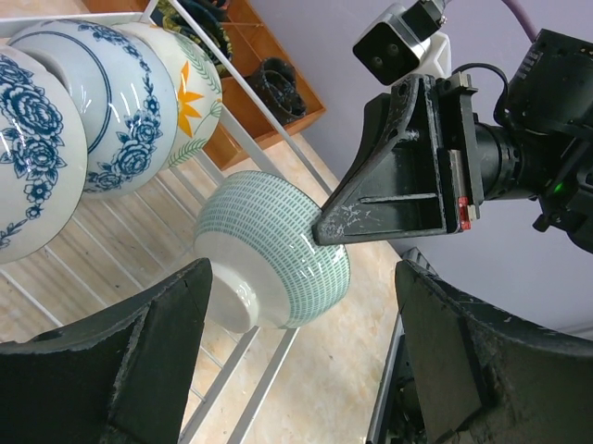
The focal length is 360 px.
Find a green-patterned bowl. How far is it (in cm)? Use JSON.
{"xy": [276, 279], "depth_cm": 19.9}
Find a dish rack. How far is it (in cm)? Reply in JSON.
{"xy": [120, 245], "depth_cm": 31.0}
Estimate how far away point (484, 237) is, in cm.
64.8
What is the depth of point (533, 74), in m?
0.238
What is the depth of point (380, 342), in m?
0.501
